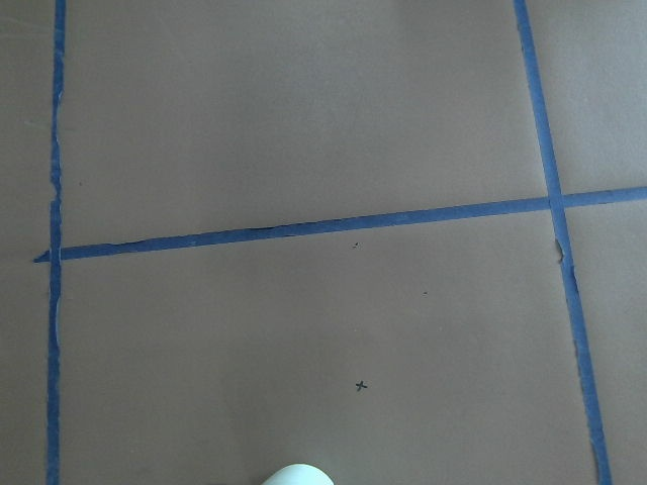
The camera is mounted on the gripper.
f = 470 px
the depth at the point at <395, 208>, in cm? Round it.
37 centimeters
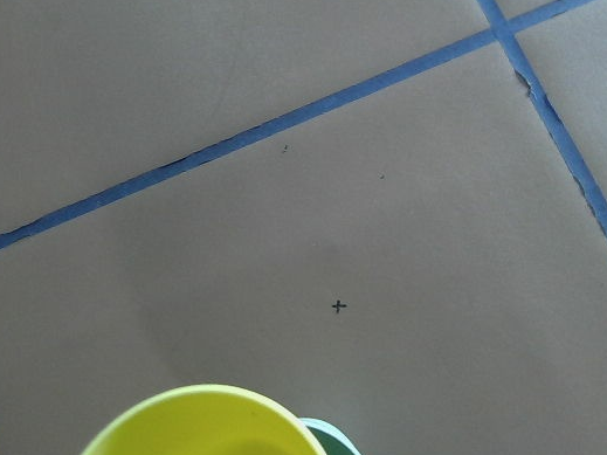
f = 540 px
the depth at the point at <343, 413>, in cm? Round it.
32 centimeters
